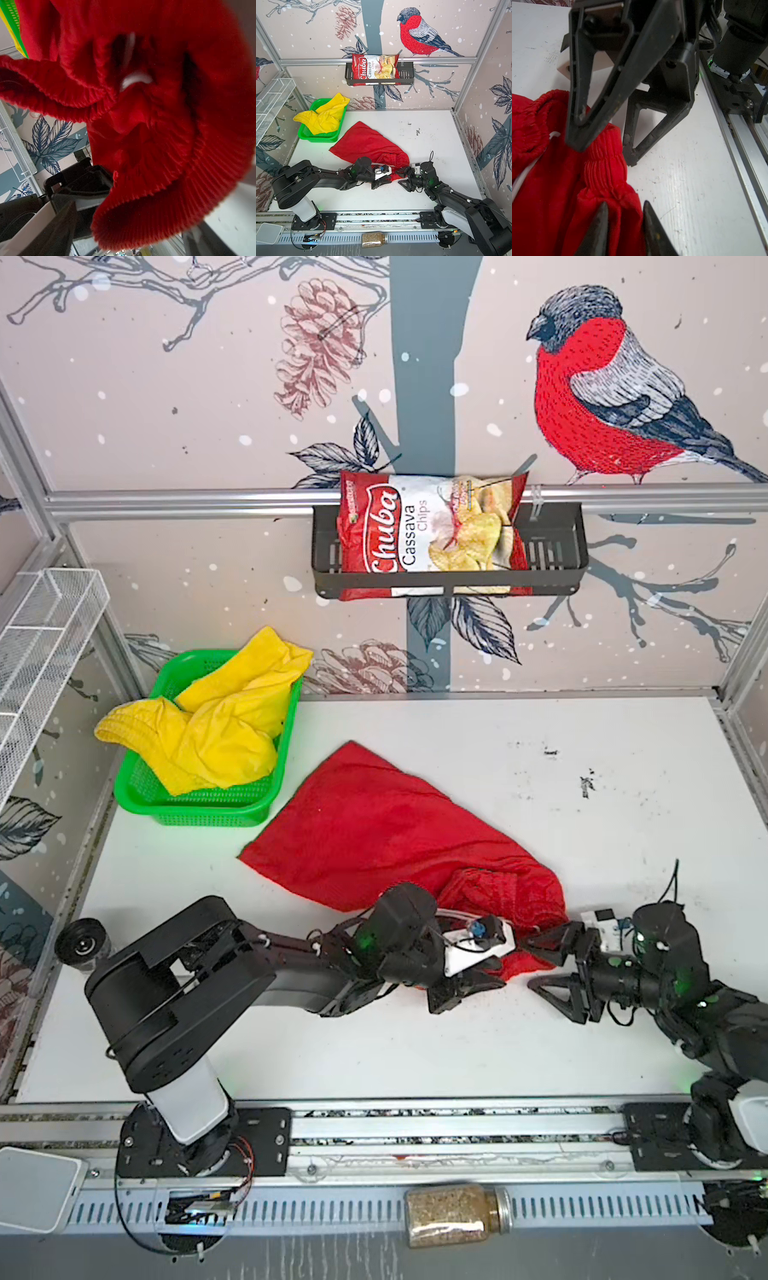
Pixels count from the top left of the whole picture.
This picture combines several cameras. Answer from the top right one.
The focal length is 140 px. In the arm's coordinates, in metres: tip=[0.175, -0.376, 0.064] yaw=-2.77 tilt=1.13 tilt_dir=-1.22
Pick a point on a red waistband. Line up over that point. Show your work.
Red waistband: pixel (604, 159)
Going straight down, the gripper lands at: (623, 207)
Offset right in the image: about -0.014 m
Offset up in the image: about 0.028 m
Image right, in the arm's axes = (cos(yaw), sin(yaw)) = (cos(-2.77), sin(-2.77)) = (-0.932, -0.363)
Image up, in the arm's axes = (-sin(yaw), cos(yaw)) = (0.363, -0.932)
Move = offset right * image right + offset up * image up = -0.014 * (-0.932, -0.363) + 0.028 * (0.363, -0.932) = (0.023, -0.021) m
Goal = tip + move = (0.175, -0.376) + (0.023, -0.021) = (0.198, -0.397) m
Length of the move = sqrt(0.023^2 + (-0.021)^2) = 0.031 m
Lined up before moving (within 0.02 m)? 0.031 >= 0.02, so no
